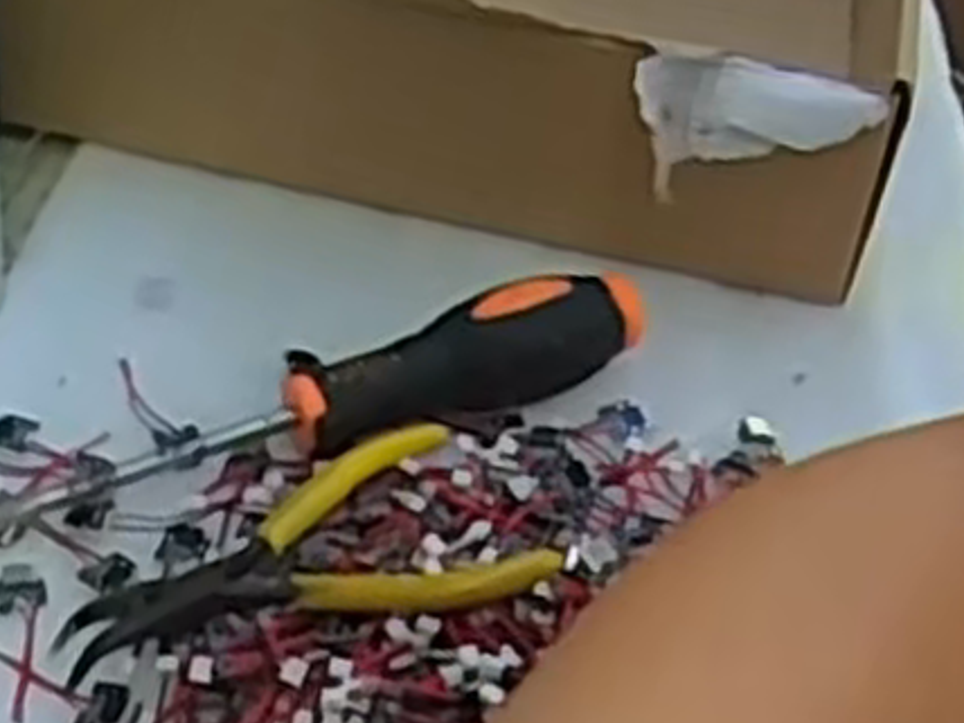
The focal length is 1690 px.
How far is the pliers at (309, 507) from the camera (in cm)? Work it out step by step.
Edge pixels: (54, 648), (545, 548)
Real size across the view ≈ 12.1 cm
Size in the image = √((545 - 54)² + (648 - 548)²) = 501 px
Distance = focal length · real size / size in the image = 1690 · 12.1 / 501 = 40.8 cm
